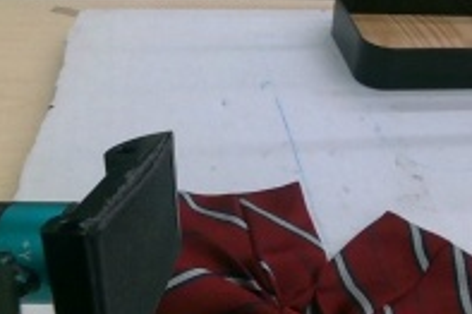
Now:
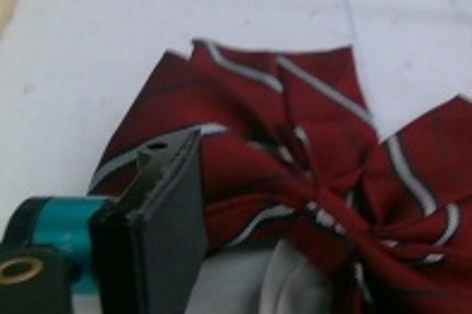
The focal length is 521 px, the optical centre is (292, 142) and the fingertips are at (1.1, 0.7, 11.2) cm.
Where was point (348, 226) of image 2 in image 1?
out of view
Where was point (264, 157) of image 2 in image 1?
[238, 289]
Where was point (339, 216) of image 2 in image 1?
out of view
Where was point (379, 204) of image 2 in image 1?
out of view
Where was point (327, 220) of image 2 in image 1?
out of view
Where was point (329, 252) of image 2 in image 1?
out of view
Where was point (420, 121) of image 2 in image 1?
[358, 237]
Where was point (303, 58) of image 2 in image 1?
[261, 196]
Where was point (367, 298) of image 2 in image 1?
out of view
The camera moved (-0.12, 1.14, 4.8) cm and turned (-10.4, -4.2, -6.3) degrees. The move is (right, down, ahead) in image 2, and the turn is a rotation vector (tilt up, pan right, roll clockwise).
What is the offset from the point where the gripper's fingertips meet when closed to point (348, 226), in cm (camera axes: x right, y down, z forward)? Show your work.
Match in image 1: out of view, so can't triangulate
Depth by eye ≈ 12.6 cm
Right of the camera = (x - centre x) * depth / focal length = (348 - 292) * 12.6 / 521 = 1.4 cm
Down from the camera = (y - centre y) * depth / focal length = (226 - 142) * 12.6 / 521 = 2.0 cm
From the fingertips = (right, down, depth) - fingertips = (1.4, 2.0, 12.6) - (1.1, 0.7, 11.2) = (0.3, 1.3, 1.4) cm
Between the fingers? maybe
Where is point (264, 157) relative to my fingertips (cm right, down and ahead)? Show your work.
Match in image 1: (238, 289)
Lens distortion: small
Corrected for the turn = (238, 289) rotated by (10.4, 4.2, 6.3) degrees = (267, 186)
Disparity in y = 186 - 157 = 29 px
Pixels from centre = 186 - 142 = 44 px
Depth = (focal length * move down - pixels from centre * move ahead) / disparity = (521 * 1.14 - 44 * 4.8) / 29 = (593.94 - 211.2) / 29 = 382.74 / 29 = 13.2 cm
Right of the camera = (x - centre x) * depth / focal length = (264 - 292) * 13.2 / 521 = -0.7 cm
Down from the camera = (y - centre y) * depth / focal length = (157 - 142) * 13.2 / 521 = 0.4 cm
From the fingertips = (right, down, depth) - fingertips = (-0.7, 0.4, 13.2) - (1.1, 0.7, 11.2) = (-1.8, -0.3, 2.0) cm
Between the fingers? no
